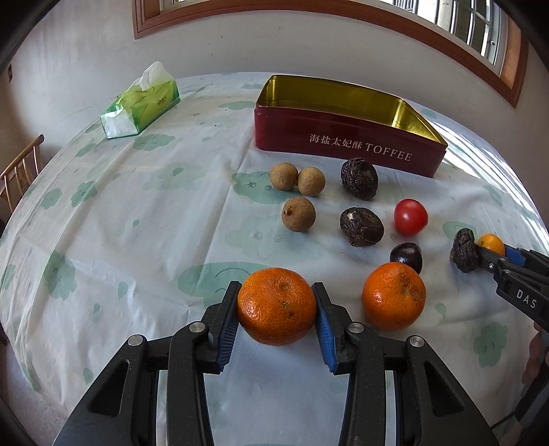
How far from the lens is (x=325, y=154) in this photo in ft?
0.698

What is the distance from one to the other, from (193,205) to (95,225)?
0.112 metres

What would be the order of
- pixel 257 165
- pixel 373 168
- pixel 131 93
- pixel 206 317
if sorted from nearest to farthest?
pixel 206 317 < pixel 373 168 < pixel 257 165 < pixel 131 93

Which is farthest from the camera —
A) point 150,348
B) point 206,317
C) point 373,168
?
point 373,168

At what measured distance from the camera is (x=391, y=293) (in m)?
0.099

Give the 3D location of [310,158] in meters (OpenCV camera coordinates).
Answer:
(0.036, -0.078, 0.212)

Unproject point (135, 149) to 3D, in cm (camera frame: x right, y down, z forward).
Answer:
(-19.6, -11.6, 23.0)

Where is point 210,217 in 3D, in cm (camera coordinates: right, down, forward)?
(-5.2, -1.2, 16.2)

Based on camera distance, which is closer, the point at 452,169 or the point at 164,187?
the point at 164,187

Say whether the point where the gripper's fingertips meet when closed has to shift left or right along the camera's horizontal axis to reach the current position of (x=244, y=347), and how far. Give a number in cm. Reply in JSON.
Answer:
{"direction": "left", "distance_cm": 1.8}

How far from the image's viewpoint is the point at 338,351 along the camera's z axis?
67 mm

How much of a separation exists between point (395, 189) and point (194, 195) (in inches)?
7.81

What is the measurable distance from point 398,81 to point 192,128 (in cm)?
66.3

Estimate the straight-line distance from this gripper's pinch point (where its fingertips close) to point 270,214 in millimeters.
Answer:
59

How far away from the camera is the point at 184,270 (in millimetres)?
134

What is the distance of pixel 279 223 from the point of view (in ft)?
0.525

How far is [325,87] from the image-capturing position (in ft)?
0.947

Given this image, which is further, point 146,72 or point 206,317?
point 146,72

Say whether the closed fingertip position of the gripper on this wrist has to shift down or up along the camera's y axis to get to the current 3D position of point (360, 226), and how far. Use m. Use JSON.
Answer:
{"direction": "up", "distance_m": 0.039}

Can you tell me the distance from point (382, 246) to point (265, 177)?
4.70 inches

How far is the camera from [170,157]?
21.2 centimetres

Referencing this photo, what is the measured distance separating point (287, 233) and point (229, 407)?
4.89 inches

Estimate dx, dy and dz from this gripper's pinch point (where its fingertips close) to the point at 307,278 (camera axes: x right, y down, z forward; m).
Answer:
(0.021, -0.004, 0.004)

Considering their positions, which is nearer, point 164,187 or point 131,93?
point 164,187

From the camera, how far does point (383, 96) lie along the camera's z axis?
11.01 inches

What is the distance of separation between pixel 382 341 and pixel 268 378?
66mm

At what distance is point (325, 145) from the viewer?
0.204 meters
